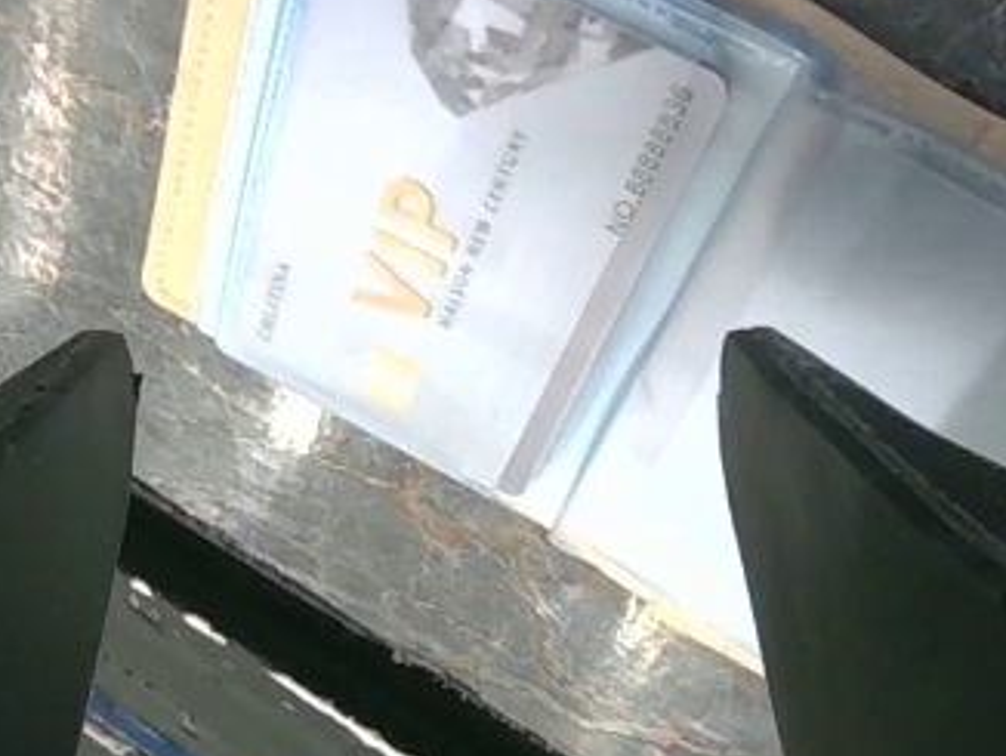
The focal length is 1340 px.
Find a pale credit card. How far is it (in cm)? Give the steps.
Position in the image: (486, 143)
Edge pixels: (264, 115), (624, 291)
Apparent size = √((624 − 264)² + (291 − 115)²) = 401 px
True size ≈ 5.7 cm
Distance from the camera = focal length × true size ÷ apparent size = 1340 × 5.7 ÷ 401 = 19.0 cm
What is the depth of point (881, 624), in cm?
9.6
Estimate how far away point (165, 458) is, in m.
0.267
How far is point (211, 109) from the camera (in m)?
0.201
